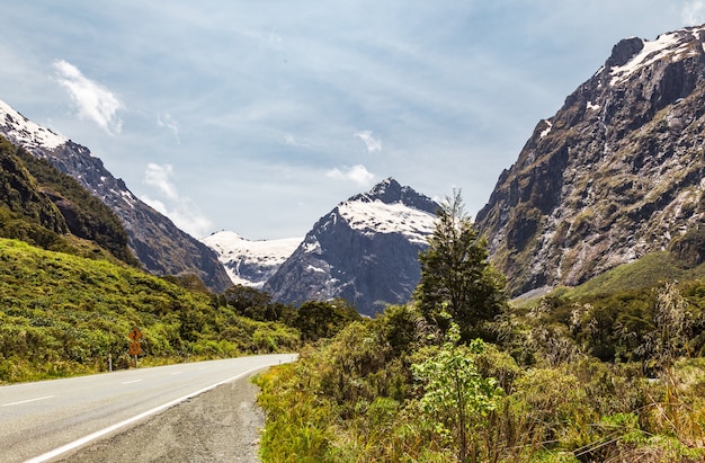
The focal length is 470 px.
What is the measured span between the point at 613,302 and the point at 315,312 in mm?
42451

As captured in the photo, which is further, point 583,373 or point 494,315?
point 494,315

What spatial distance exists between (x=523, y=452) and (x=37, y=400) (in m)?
10.9

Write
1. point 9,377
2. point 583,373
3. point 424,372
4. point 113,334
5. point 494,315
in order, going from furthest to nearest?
1. point 113,334
2. point 494,315
3. point 9,377
4. point 583,373
5. point 424,372

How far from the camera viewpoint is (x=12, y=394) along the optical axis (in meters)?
12.2

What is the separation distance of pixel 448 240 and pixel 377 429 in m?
17.7

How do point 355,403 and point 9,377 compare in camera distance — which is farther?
point 9,377

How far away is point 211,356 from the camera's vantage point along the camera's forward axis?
41969mm

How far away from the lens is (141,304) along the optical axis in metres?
42.3

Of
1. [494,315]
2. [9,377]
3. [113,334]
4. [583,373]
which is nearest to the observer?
[583,373]

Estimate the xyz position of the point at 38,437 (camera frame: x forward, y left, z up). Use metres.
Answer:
(7.19, 4.83, -3.18)

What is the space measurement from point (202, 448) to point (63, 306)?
2911cm

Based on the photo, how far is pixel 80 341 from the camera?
979 inches

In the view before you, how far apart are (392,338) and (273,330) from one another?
50701 millimetres

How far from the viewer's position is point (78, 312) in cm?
3089

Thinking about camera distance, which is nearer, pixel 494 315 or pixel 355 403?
pixel 355 403

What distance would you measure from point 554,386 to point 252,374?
54.1 feet

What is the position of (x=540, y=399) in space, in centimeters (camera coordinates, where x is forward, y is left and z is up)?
(840, -338, -302)

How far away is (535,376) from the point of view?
9.12 meters

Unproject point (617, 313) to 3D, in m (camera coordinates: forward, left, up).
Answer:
(43.31, -24.63, -7.64)

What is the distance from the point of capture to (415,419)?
302 inches

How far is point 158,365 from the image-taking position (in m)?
29.5

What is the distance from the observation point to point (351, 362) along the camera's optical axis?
16.8 meters
